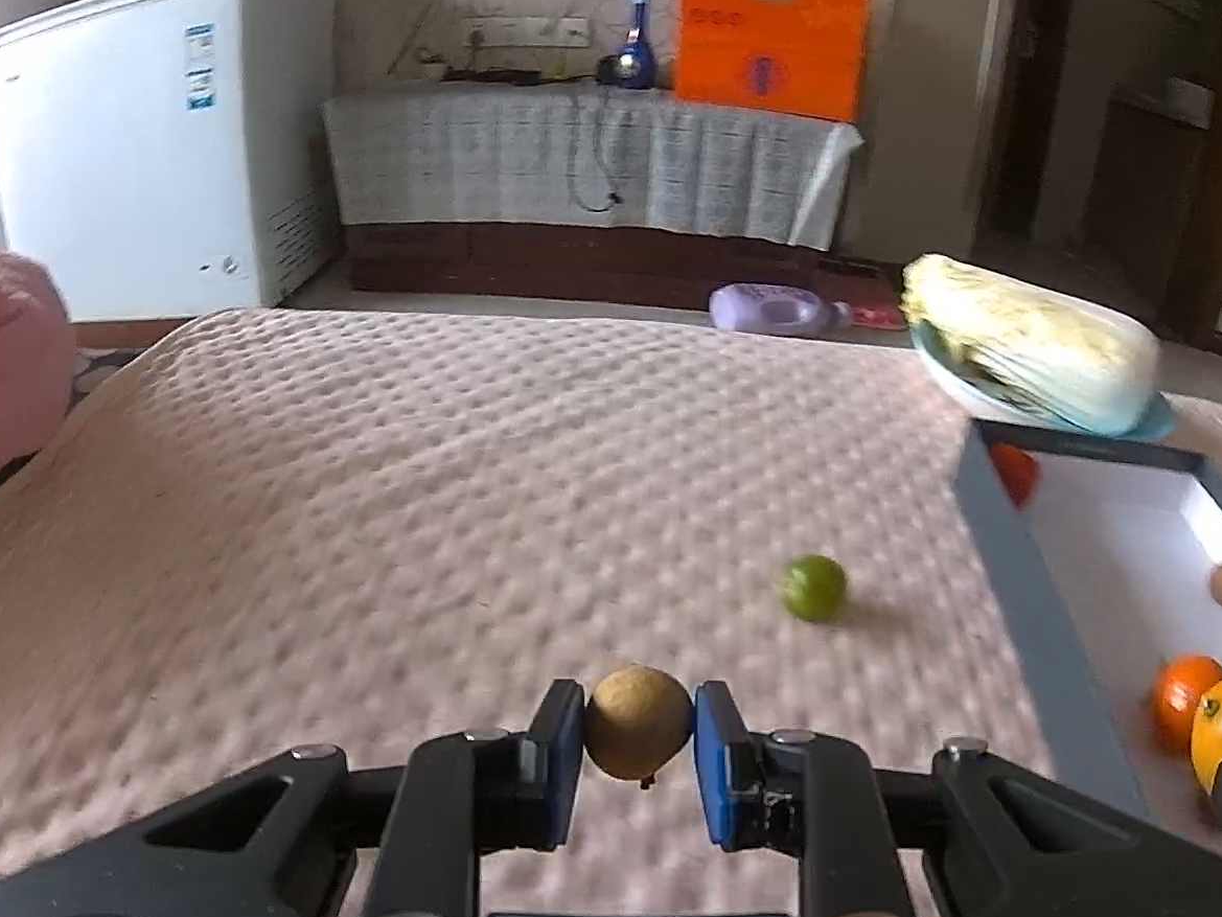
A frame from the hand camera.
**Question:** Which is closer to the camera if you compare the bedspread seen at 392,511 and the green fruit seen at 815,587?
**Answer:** The green fruit

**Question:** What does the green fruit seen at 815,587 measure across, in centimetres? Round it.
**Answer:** About 3 centimetres

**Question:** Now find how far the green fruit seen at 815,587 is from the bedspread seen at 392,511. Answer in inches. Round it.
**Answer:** About 8 inches

